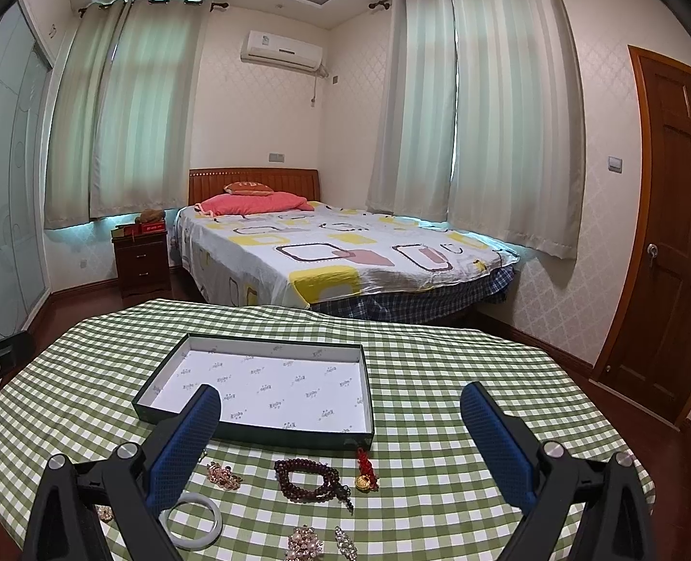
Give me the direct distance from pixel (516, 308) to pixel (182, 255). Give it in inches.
91.0

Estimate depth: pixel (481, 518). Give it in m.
0.219

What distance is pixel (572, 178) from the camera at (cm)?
116.3

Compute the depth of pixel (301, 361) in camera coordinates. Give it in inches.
19.8

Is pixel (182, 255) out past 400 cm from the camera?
nope

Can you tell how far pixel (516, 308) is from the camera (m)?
1.628

